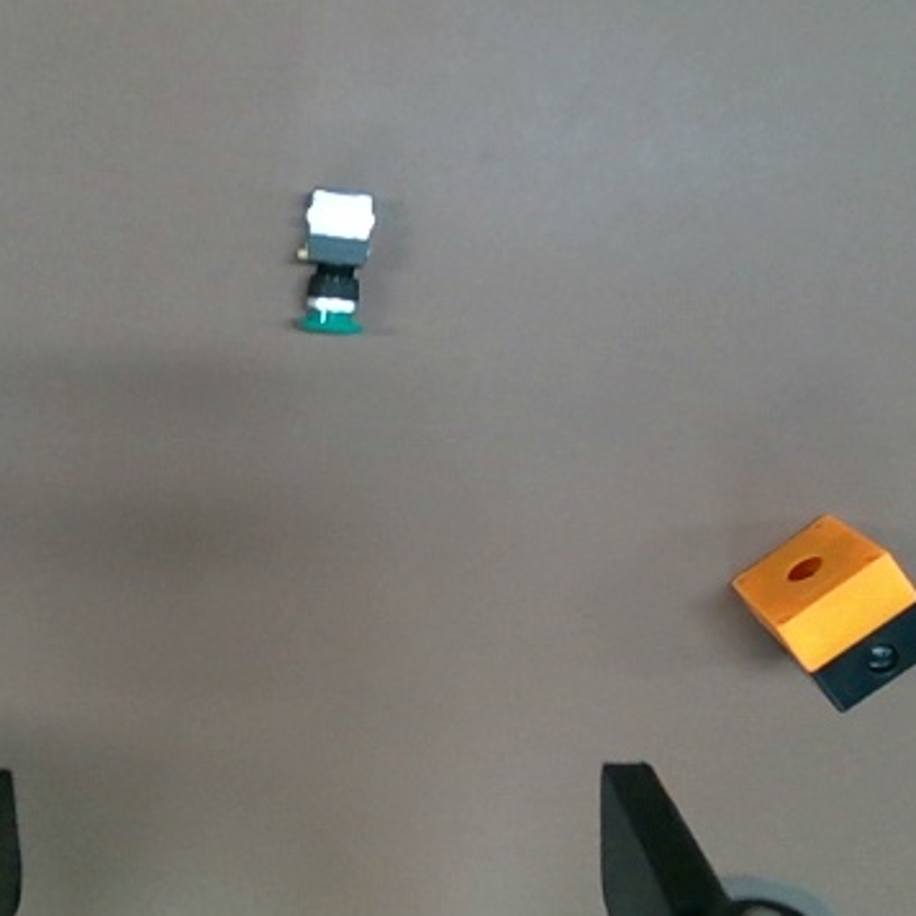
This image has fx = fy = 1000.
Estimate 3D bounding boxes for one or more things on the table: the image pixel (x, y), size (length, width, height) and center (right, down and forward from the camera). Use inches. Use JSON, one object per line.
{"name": "small toy figure", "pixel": [339, 224], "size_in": [3.1, 1.4, 1.1], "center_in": [-2.7, -4.3, 21.6]}

